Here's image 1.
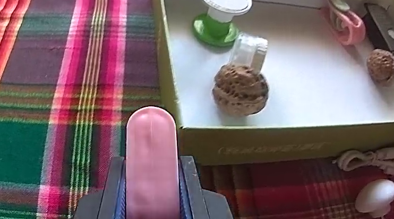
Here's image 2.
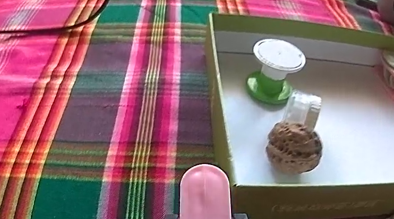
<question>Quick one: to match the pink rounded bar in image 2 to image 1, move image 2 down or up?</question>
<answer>Up.</answer>
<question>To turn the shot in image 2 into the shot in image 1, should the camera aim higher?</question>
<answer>No.</answer>
